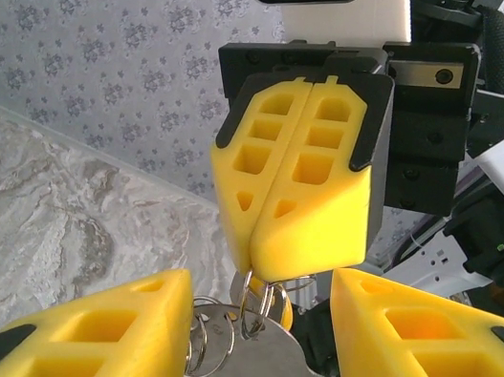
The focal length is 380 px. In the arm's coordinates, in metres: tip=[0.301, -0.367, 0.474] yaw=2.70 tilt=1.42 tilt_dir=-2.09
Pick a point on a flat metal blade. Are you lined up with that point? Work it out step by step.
Flat metal blade: at (261, 353)
Where the gripper would land if lowered straight down: (220, 335)
Error right in the picture ≈ 0.014 m
Error up in the picture ≈ 0.000 m
Picture right, in the arm's axes = (cos(yaw), sin(yaw)) = (cos(2.70), sin(2.70)) = (-0.904, 0.427)
Picture up, in the arm's axes = (-sin(yaw), cos(yaw)) = (-0.427, -0.904)
Move = error right · picture right + error up · picture up = 0.014 · (-0.904, 0.427) + 0.000 · (-0.427, -0.904) = (-0.013, 0.006) m
Goal = tip + move = (0.301, -0.367) + (-0.013, 0.006) = (0.288, -0.361) m
Distance to move = √((-0.013)² + 0.006²) = 0.014 m
Lined up (within 0.02 m)? 0.014 < 0.02, so yes
